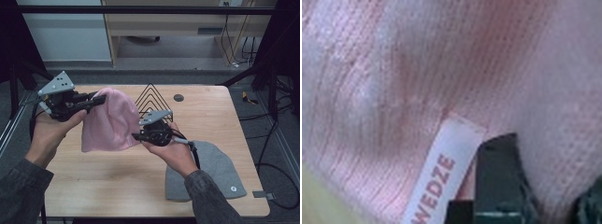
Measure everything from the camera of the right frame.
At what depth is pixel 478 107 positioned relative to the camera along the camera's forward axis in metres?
0.12

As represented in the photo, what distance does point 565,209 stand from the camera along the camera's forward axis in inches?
3.42

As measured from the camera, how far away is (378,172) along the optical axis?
149mm

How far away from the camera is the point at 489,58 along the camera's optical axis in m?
0.11

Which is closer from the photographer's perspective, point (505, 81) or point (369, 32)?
point (505, 81)

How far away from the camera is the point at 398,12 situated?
114 mm

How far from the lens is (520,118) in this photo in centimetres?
11.0

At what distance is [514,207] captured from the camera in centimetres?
7.8

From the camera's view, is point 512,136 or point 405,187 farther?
point 405,187

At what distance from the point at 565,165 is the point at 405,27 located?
0.05 m

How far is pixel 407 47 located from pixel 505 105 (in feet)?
0.09

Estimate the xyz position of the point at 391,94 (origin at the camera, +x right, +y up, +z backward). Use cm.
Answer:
(-1.6, 0.5, -13.7)

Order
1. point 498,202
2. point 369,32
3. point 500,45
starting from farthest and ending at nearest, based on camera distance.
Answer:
1. point 369,32
2. point 500,45
3. point 498,202

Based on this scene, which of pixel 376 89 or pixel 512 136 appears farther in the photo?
pixel 376 89

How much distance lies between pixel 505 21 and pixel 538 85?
0.02m

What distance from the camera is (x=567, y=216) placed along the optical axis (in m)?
0.09

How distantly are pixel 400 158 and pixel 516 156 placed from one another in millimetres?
49

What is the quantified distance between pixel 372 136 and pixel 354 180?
0.02 m

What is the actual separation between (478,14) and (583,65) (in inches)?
1.15

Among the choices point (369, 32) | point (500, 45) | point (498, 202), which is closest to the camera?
point (498, 202)

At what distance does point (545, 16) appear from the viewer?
95mm

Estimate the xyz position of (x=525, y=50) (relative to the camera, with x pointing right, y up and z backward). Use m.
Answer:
(0.016, 0.013, -0.103)

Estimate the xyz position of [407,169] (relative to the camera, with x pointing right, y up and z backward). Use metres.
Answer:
(-0.013, -0.017, -0.143)
